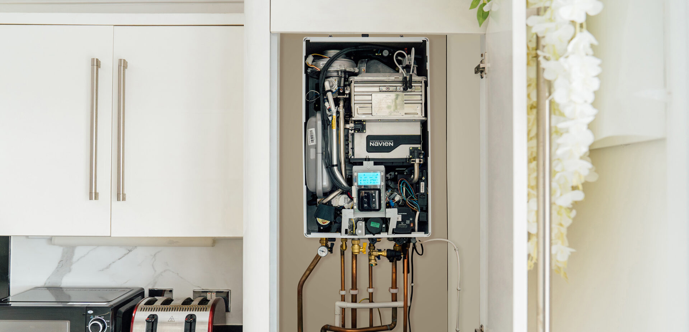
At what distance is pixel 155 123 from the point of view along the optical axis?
1.21 metres

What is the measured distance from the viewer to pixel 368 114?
50.6 inches

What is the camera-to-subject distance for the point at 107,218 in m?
1.20

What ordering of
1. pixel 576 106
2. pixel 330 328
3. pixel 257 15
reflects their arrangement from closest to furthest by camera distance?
pixel 576 106, pixel 257 15, pixel 330 328

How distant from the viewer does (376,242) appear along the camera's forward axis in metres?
1.47

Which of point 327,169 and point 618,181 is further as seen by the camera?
point 327,169

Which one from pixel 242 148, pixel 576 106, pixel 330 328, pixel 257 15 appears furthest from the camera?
pixel 330 328

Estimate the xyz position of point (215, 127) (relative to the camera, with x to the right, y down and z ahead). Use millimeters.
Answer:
(-410, -122, 1207)

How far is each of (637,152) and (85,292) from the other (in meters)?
1.77

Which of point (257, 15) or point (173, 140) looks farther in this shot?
point (173, 140)

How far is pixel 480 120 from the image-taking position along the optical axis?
0.92 metres

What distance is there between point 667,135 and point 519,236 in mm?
272

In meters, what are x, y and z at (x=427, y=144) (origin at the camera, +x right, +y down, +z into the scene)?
(0.29, -0.07, 1.32)

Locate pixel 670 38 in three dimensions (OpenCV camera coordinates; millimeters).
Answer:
(502, -197, 583)

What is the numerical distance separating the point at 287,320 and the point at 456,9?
139 centimetres

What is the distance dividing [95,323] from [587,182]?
1447 millimetres

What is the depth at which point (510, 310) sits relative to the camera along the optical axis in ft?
2.32

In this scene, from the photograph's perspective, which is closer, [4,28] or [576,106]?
[576,106]

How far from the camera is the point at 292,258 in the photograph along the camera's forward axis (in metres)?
1.67

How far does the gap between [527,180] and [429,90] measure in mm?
620

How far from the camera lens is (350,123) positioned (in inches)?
51.9

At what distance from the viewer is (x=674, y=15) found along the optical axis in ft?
1.89

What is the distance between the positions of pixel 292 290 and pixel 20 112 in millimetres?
1164
